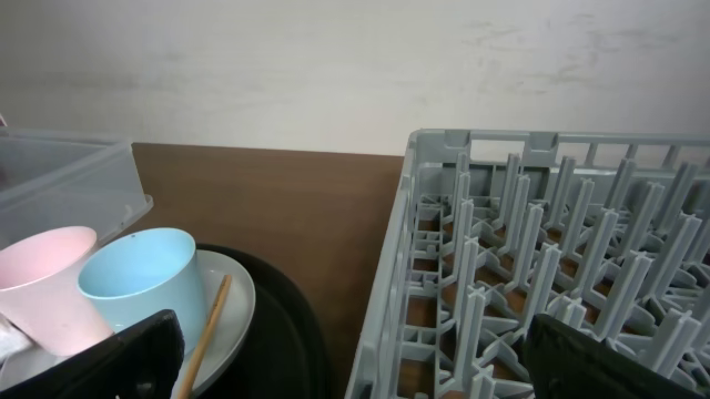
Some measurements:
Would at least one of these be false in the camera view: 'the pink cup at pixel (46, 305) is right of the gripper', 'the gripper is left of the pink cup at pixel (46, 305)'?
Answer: Yes.
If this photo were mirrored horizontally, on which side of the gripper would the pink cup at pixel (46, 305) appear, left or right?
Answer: Right.
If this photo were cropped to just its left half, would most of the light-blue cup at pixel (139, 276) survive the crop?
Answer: Yes.
